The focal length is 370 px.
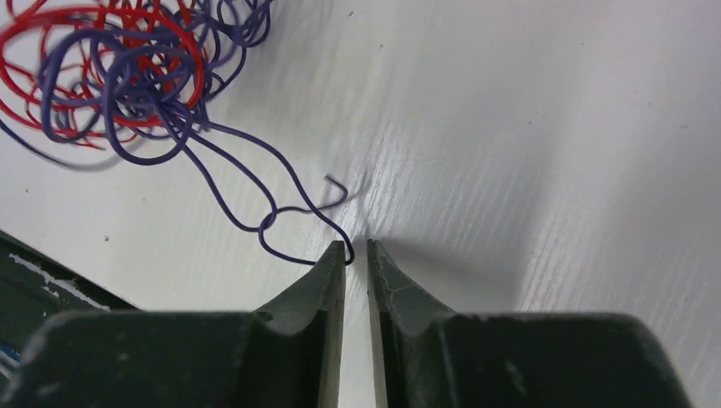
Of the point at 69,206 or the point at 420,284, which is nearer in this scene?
the point at 420,284

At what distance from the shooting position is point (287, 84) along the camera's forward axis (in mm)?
166

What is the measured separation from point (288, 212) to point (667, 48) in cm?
15.1

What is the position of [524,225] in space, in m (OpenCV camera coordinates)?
(0.061, 0.007, 0.134)

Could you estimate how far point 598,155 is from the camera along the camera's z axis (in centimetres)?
12.6

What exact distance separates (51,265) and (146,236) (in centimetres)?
8.2

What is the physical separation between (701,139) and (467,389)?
137 millimetres

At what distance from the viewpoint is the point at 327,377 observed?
0.081m

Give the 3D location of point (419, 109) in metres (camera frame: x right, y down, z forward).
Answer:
(0.024, -0.038, 0.146)

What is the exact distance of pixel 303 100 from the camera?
16.3 cm

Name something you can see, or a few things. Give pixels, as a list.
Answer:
- purple strand (229, 204)

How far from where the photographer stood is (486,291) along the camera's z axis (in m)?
0.139

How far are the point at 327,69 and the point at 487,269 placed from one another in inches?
4.17

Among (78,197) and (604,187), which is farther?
(78,197)

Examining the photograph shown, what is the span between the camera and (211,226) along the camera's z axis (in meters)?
0.182

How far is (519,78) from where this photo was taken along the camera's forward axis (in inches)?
5.28

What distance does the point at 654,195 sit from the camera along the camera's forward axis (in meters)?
0.121

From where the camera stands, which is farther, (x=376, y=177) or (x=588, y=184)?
(x=376, y=177)
